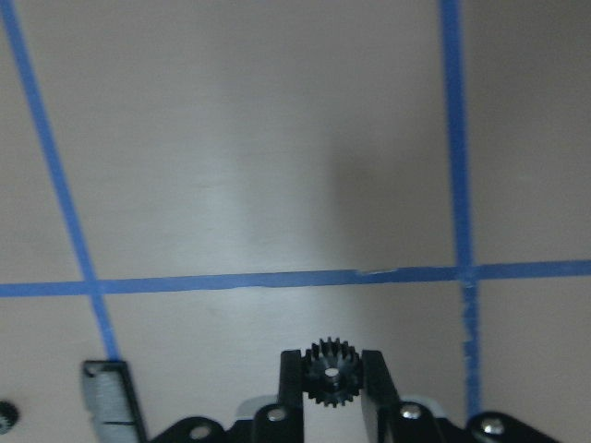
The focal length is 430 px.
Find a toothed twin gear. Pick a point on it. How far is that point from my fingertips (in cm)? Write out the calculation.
Where the fingertips would meet: pixel (331, 376), depth ≈ 16.0 cm
Toothed twin gear: pixel (333, 378), depth ≈ 15.3 cm
Forward = object depth - fingertip depth = 15.3 - 16.0 = -0.7 cm
Right of the fingertips ≈ 0.0 cm
Down from the fingertips ≈ -0.2 cm
Distance = sqrt(forward^2 + right^2 + down^2) = sqrt((-0.7)^2 + 0.0^2 + (-0.2)^2) = 0.7 cm
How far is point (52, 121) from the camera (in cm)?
26.4
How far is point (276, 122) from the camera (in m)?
0.25
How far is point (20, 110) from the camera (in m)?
0.26
